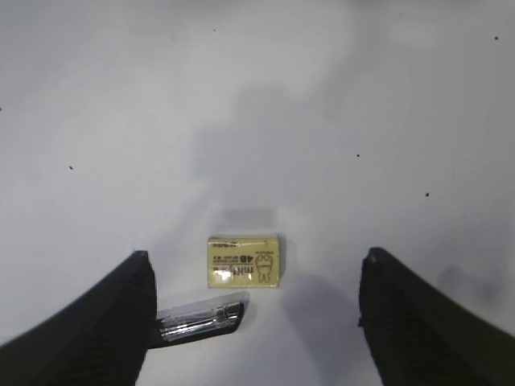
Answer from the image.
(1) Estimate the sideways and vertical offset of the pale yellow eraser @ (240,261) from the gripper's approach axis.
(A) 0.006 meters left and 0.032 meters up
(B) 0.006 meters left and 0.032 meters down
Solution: B
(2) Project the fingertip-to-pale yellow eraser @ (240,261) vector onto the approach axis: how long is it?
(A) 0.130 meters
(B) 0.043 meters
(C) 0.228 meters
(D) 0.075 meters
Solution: B
